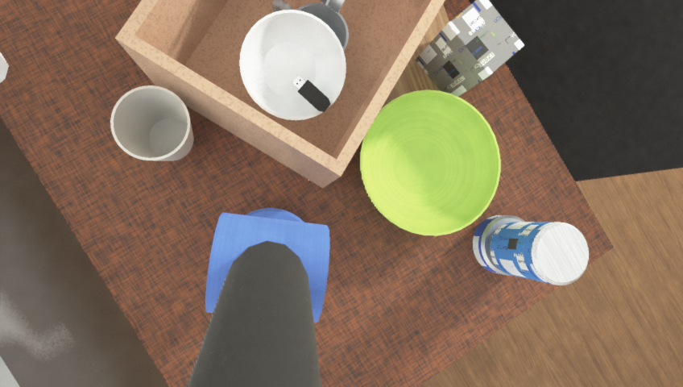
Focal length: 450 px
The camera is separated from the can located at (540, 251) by 52.2 cm.
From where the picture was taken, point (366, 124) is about 47.4 cm away.
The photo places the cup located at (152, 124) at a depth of 59.6 cm.
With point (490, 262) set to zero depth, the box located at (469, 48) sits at -8.6 cm.
